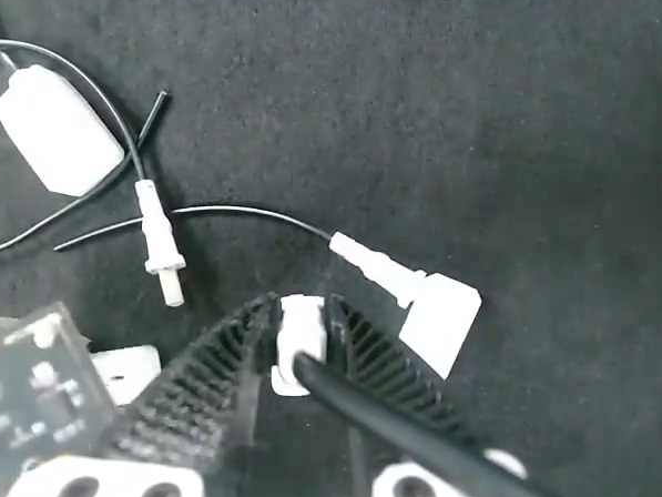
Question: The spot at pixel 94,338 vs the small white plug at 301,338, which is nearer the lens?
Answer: The small white plug at 301,338, I think.

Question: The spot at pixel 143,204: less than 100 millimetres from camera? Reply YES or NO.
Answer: NO.

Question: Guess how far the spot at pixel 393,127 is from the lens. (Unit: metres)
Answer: Somewhere near 0.20 metres.

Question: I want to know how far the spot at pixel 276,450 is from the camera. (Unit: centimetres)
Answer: Its depth is about 21 centimetres.

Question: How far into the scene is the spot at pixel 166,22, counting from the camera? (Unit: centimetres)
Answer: The spot at pixel 166,22 sits about 21 centimetres away.

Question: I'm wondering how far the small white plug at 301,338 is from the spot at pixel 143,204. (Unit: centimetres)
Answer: Roughly 11 centimetres.

